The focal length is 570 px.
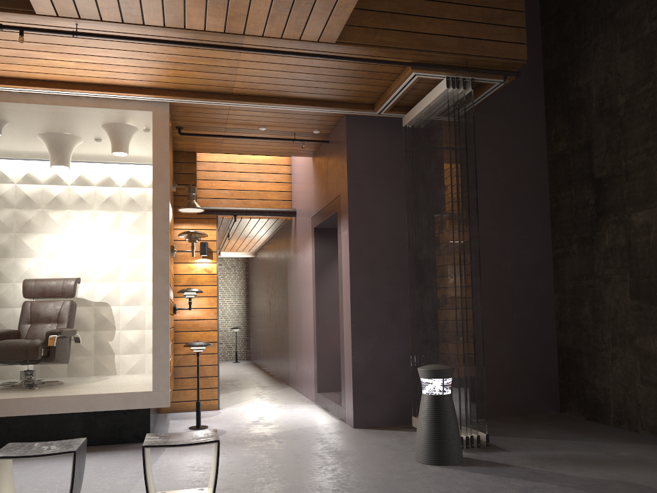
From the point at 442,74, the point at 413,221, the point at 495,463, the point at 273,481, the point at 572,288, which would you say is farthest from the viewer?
the point at 572,288

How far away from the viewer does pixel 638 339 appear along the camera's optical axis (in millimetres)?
4932

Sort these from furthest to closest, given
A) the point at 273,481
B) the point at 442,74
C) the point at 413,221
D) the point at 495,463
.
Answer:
the point at 413,221 > the point at 442,74 > the point at 495,463 > the point at 273,481

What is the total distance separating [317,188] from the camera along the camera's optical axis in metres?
6.87

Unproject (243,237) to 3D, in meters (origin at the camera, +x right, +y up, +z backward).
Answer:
(-1.53, 0.68, -10.22)

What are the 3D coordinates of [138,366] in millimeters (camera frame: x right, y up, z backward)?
(-2145, -1032, -6428)

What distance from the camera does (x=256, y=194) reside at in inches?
330

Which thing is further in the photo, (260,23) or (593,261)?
(593,261)

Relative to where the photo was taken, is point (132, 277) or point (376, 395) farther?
point (132, 277)

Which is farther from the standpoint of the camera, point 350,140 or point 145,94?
point 350,140

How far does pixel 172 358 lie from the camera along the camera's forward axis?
604 centimetres

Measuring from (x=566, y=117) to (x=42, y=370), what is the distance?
619 centimetres

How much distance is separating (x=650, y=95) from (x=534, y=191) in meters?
1.52

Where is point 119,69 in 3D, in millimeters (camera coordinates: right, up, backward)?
(-1656, 1632, -4506)

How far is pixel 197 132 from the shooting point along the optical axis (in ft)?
20.0

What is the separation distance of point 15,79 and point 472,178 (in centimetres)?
382

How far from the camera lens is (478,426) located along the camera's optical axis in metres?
4.46

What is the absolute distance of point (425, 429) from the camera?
4.11 metres

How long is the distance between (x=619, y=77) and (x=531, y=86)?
1.16 metres

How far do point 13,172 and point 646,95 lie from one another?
6358 millimetres

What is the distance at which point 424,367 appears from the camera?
13.8 ft

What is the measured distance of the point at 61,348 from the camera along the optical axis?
17.8ft

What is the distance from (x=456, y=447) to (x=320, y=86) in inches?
124
